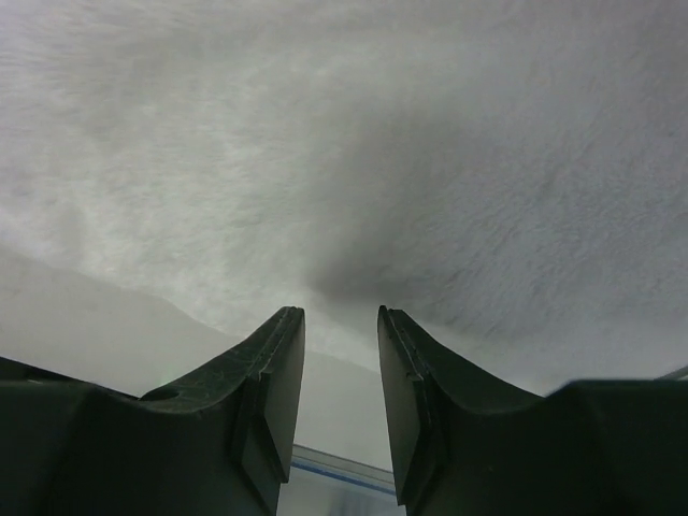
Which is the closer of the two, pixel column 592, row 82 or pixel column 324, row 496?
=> pixel column 592, row 82
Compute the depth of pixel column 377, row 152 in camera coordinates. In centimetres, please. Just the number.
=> 12.0
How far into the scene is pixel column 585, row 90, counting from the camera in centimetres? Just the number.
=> 9.8
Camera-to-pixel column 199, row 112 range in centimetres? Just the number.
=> 12.0
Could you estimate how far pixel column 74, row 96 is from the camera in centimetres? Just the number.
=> 12.3
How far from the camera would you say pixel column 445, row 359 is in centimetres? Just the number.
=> 9.2
